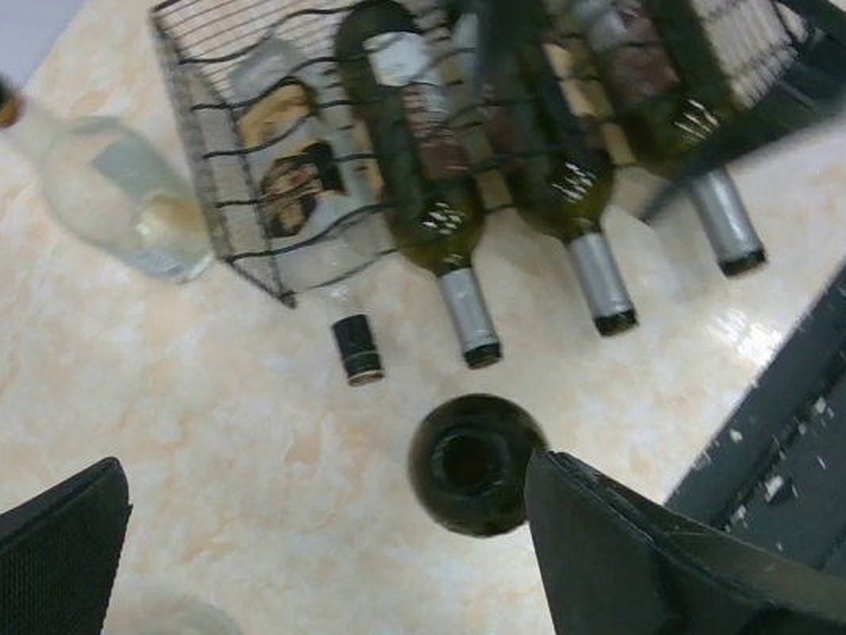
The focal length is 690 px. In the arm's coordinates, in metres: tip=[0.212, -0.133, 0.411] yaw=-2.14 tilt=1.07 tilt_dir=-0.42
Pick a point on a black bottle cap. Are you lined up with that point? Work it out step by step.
Black bottle cap: pixel (359, 353)
Spot straight below the gripper: (441, 489)
Gap right in the picture ≈ -0.073 m
Gap up in the picture ≈ 0.101 m
Picture right, in the arm's axes = (cos(yaw), sin(yaw)) = (cos(-2.14), sin(-2.14)) = (-0.539, -0.842)
Picture up, in the arm's axes = (-sin(yaw), cos(yaw)) = (0.842, -0.539)
Move = gap right × picture right + gap up × picture up = -0.073 × (-0.539, -0.842) + 0.101 × (0.842, -0.539) = (0.124, 0.007) m
Goal = tip + move = (0.212, -0.133) + (0.124, 0.007) = (0.336, -0.126) m
Length of the move = √(0.124² + 0.007²) = 0.124 m
Lined up (within 0.02 m)? 0.124 ≥ 0.02, so no
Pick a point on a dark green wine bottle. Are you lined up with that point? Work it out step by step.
Dark green wine bottle: pixel (657, 62)
Spot straight below the gripper: (441, 489)
Gap right in the picture ≈ 0.139 m
Gap up in the picture ≈ 0.284 m
Picture right, in the arm's axes = (cos(yaw), sin(yaw)) = (cos(-2.14), sin(-2.14)) = (-0.539, -0.842)
Picture up, in the arm's axes = (-sin(yaw), cos(yaw)) = (0.842, -0.539)
Move = gap right × picture right + gap up × picture up = 0.139 × (-0.539, -0.842) + 0.284 × (0.842, -0.539) = (0.164, -0.270) m
Goal = tip + move = (0.212, -0.133) + (0.164, -0.270) = (0.376, -0.403) m
Length of the move = √(0.164² + (-0.270)²) = 0.316 m
Lined up (within 0.02 m)? 0.316 ≥ 0.02, so no
